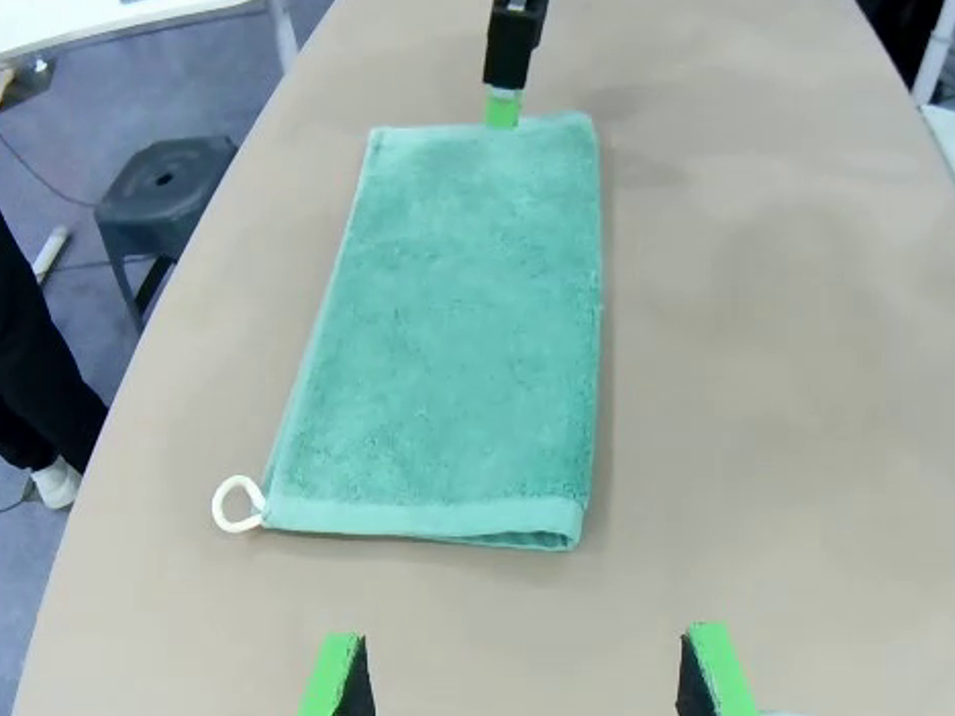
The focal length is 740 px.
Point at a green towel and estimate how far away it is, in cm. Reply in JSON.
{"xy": [437, 423], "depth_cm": 40.2}
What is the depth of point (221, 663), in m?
0.336
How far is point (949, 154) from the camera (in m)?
0.742
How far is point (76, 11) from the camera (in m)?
0.794
